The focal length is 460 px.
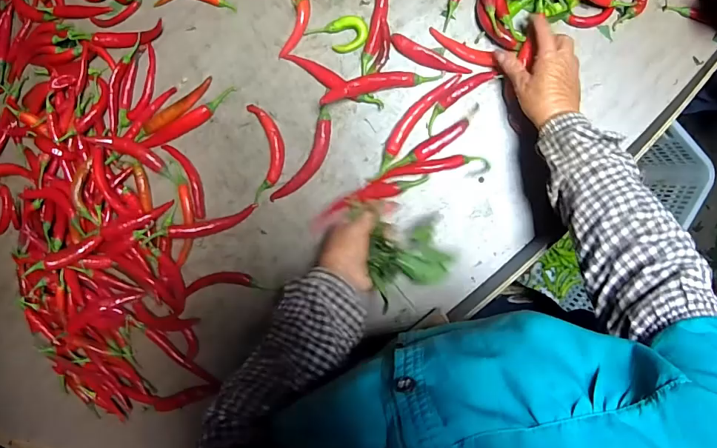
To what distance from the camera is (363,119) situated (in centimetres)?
56.2

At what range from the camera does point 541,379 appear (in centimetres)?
24.9

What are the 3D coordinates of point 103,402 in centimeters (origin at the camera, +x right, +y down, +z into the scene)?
(-42.7, 31.1, 63.4)

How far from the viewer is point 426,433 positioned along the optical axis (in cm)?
24.5

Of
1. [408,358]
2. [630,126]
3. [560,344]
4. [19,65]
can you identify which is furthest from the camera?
[19,65]

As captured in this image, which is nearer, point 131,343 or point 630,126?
point 630,126

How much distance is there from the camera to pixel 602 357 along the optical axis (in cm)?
24.9

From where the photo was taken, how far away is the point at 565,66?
0.444 m

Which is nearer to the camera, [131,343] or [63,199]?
[63,199]

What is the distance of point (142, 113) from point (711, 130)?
1.714 m

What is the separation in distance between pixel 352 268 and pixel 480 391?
249mm

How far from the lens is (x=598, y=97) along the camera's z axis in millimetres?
522

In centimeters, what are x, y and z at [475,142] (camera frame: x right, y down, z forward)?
(14.4, -9.9, 54.2)

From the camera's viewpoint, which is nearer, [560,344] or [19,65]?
[560,344]

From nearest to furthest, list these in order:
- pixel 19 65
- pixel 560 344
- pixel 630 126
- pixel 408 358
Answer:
pixel 560 344
pixel 408 358
pixel 630 126
pixel 19 65

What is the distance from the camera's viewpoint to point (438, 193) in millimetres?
557

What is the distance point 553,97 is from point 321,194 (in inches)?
11.94

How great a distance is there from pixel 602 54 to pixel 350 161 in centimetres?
36.5

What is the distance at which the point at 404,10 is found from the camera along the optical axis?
20.90 inches

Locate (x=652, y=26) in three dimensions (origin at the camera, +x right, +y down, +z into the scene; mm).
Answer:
(402, -260, 487)

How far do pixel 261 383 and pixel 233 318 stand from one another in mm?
247

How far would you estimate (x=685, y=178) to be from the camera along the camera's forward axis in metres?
0.994

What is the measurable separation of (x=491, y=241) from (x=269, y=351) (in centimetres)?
30.9
